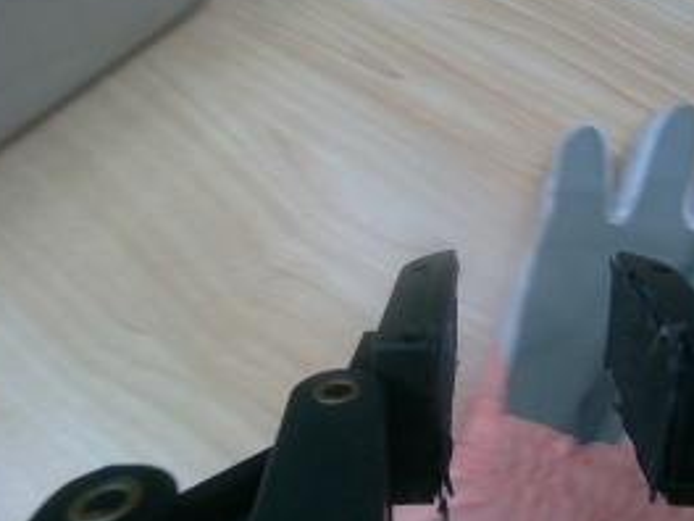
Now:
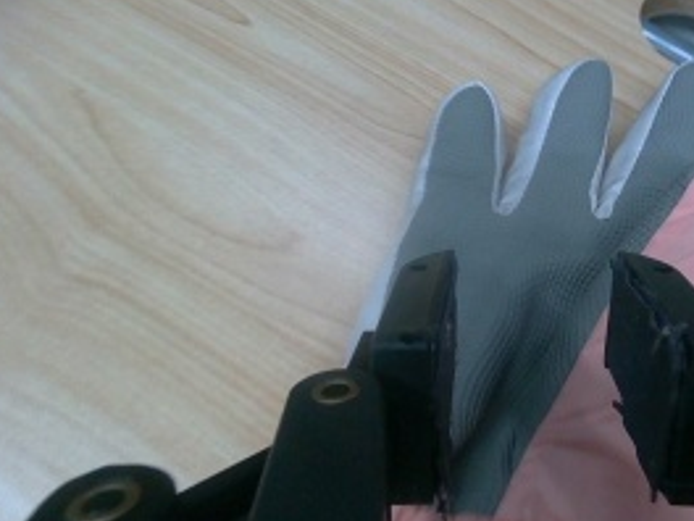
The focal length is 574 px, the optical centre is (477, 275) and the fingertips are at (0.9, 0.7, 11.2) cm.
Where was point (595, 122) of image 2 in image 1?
[685, 154]
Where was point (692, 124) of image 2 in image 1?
out of view
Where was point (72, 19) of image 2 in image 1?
[266, 76]
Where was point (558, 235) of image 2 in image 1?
[659, 243]
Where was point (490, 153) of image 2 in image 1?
[600, 179]
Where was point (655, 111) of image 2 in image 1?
out of view
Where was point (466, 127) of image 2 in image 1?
[580, 158]
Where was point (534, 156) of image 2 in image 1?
[636, 181]
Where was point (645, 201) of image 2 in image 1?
out of view
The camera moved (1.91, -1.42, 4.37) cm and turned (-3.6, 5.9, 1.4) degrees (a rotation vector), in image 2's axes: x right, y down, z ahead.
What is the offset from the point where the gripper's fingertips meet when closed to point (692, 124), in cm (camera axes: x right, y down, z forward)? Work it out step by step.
Same point in image 1: out of view, so can't triangulate
Estimated depth ≈ 16.6 cm
Right of the camera = (x − centre x) × depth / focal length = (692 − 477) × 16.6 / 574 = 6.2 cm
Down from the camera = (y − centre y) × depth / focal length = (124 − 275) × 16.6 / 574 = -4.4 cm
Offset = (right, down, depth) − fingertips = (6.2, -4.4, 16.6) − (0.9, 0.7, 11.2) = (5.3, -5.1, 5.4) cm
Is that point where the fingertips would close? no
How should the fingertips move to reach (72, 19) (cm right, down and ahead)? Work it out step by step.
Same point in image 1: (266, 76)
Lens distortion: small
Corrected for the turn = (266, 76) rotated by (3.6, -5.9, -1.4) degrees = (184, 31)
Disparity in x = 184 − 72 = 112 px
Pixels from centre = 184 − 477 = -293 px
Depth = (focal length × move right − pixels from centre × move ahead) / disparity = (574 × 1.91 − (-293) × 4.37) / 112 = (1096.34 − (-1280.41)) / 112 = 2376.75 / 112 = 21.2 cm
Right of the camera ≈ -15.2 cm
Down from the camera ≈ -9.6 cm
Offset = (right, down, depth) − fingertips = (-15.2, -9.6, 21.2) − (0.9, 0.7, 11.2) = (-16.1, -10.3, 10.0) cm
Is that point where the fingertips would close? no
